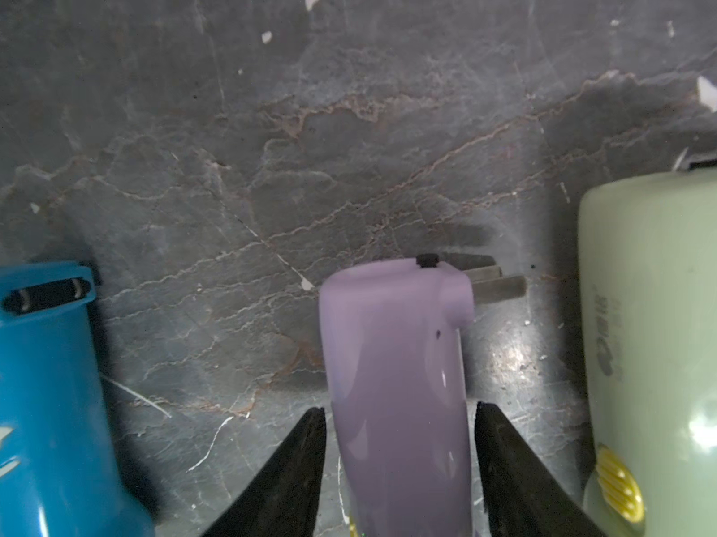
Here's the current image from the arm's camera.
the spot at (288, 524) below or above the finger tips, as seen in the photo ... Below.
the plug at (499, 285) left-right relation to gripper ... Right.
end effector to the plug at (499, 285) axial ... 2 centimeters.
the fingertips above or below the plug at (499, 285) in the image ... Below.
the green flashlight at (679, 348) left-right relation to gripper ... Right.
